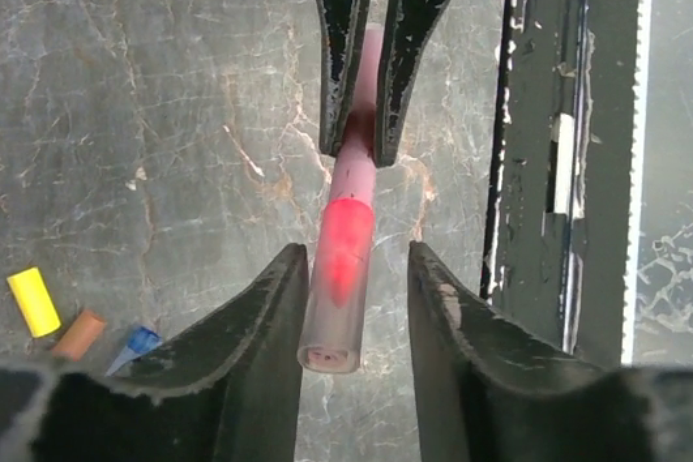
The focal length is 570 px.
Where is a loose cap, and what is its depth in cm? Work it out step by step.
Pixel: (34, 302)
Edge pixels: (21, 272), (49, 335)
Size in pixels = √((49 − 21)² + (335 − 272)²) = 69 px
Actual size ≈ 3.1 cm
Depth = focal length × actual size ÷ size in pixels = 570 × 3.1 ÷ 69 = 25.6 cm
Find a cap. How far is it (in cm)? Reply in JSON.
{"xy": [337, 302], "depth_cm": 11.6}
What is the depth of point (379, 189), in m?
0.33
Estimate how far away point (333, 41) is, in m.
0.12
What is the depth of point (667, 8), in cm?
43.8
